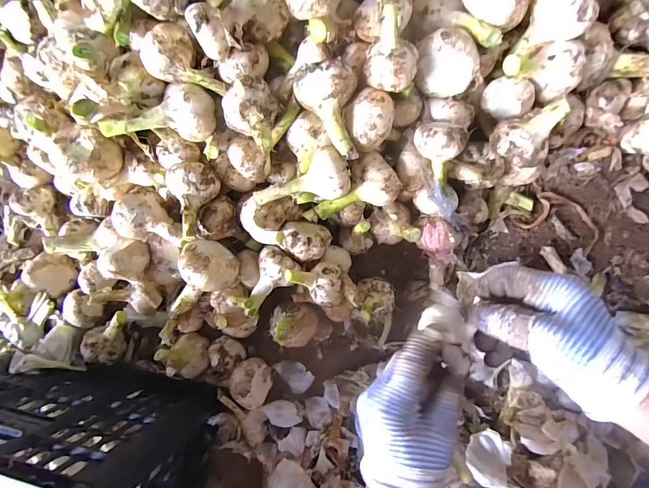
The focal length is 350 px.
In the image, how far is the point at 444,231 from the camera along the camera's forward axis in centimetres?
40.0

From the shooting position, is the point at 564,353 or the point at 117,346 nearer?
the point at 564,353

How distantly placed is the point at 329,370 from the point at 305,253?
167 mm

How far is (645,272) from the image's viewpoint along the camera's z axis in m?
0.416

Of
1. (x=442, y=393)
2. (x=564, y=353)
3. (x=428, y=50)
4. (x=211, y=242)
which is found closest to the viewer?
(x=564, y=353)

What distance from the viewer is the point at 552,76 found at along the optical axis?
0.360 m

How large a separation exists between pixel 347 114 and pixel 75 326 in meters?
0.453

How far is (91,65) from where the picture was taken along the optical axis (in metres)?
0.318

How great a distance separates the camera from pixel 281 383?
0.455 meters

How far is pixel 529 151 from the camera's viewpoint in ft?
1.166

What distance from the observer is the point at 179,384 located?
0.457 m

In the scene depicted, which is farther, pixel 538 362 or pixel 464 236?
pixel 464 236

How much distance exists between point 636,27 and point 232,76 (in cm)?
42.9

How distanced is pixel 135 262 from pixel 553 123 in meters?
0.471

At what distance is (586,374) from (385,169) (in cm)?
23.7

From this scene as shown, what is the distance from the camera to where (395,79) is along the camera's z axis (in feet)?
1.076

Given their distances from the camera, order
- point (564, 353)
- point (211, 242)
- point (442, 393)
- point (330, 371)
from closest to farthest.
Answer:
1. point (564, 353)
2. point (442, 393)
3. point (211, 242)
4. point (330, 371)

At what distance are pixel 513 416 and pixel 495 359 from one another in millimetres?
176

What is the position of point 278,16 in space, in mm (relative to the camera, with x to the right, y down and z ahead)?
(-46, -225, 345)

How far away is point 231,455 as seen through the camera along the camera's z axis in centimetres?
45.4

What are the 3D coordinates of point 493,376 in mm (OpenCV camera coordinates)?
(205, 161, 425)

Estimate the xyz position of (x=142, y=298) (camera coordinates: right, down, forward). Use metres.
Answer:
(-0.242, 0.072, 0.465)

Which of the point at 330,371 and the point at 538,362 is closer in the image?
the point at 538,362
